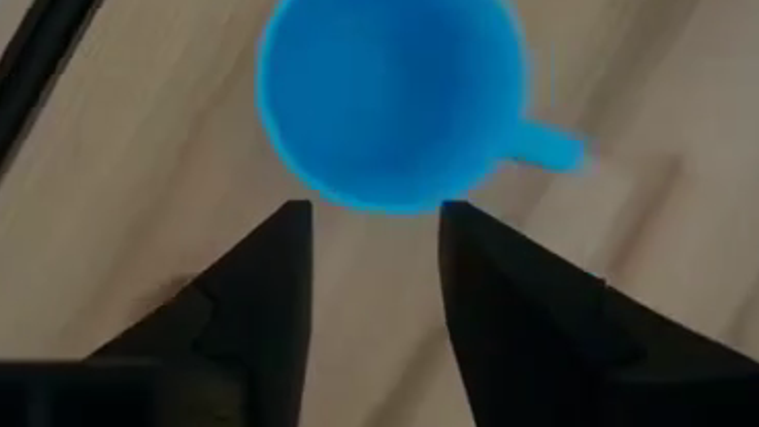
Should the jaws be shifted right to match up with the blue cup? Return a boolean.
true
Tell me whether the hand should shift up or down, as the wrist camera sees it, to point at the blue cup.
up
Give me the range from the camera to the blue cup.
23.8 cm
